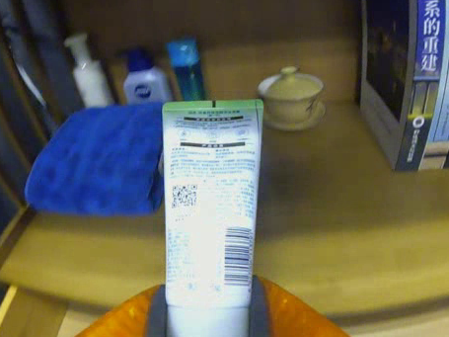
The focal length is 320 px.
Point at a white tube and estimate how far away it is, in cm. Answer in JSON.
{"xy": [210, 205], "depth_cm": 11.9}
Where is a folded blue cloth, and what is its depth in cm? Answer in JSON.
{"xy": [97, 160], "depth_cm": 35.7}
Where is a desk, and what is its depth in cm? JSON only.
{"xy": [358, 234], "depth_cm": 26.5}
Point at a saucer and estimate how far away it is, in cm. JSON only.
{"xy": [295, 126], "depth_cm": 40.8}
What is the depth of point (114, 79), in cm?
51.0
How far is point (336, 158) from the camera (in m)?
0.359
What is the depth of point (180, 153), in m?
0.119
